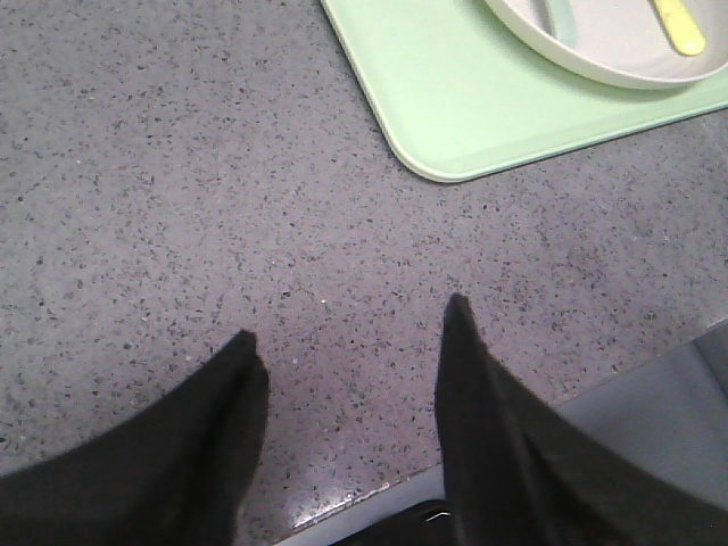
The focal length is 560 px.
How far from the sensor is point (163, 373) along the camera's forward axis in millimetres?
243

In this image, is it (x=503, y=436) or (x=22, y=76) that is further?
(x=22, y=76)

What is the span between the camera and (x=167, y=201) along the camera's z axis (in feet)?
0.90

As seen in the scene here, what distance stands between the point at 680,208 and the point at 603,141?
63 millimetres

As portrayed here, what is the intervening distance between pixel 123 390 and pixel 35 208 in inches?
3.75

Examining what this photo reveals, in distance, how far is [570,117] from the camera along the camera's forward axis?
0.36 metres

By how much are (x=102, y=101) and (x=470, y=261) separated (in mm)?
209

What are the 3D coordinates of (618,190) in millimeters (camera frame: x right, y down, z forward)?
(156, -35, 345)

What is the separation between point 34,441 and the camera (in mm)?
222

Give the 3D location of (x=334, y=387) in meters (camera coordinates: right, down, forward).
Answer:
(-0.014, 0.064, 0.257)

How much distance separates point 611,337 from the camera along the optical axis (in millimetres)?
302

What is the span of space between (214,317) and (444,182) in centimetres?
14.7

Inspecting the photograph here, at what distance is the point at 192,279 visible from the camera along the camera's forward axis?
0.861 ft

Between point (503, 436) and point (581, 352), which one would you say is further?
point (581, 352)

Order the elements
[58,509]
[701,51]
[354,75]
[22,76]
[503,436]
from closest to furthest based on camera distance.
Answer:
[58,509] → [503,436] → [22,76] → [354,75] → [701,51]

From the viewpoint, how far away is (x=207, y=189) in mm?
283

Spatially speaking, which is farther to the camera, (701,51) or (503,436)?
(701,51)

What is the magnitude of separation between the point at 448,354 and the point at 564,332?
7.55 inches

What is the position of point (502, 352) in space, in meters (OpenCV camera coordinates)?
(0.070, 0.053, 0.284)

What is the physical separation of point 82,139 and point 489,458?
10.26 inches

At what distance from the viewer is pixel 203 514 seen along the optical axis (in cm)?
8.3

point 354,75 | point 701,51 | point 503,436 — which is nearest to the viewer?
point 503,436

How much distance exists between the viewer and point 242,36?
32.6 cm
